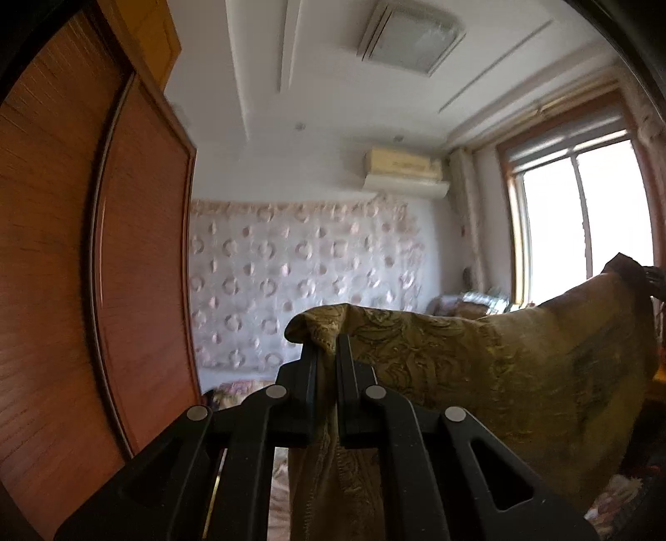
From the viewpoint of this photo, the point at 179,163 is 0.97 meters away.
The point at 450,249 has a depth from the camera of 2.34 meters.
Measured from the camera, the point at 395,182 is 2.05 meters away.
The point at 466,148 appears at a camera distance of 2.00 meters.
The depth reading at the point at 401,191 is 2.18 meters.
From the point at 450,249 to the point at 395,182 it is 0.88 meters.
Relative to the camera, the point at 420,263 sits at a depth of 2.28 meters.
